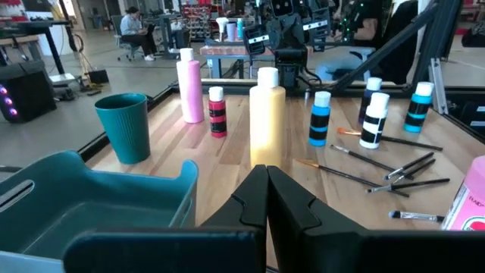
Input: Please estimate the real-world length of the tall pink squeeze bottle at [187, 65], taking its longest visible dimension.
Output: Approx. 16.6 centimeters.
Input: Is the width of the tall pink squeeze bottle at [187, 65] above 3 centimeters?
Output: Yes.
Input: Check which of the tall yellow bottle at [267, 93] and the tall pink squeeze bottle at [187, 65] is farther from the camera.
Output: The tall pink squeeze bottle.
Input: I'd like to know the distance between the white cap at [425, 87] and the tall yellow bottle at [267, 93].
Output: Approx. 36.0 centimeters.
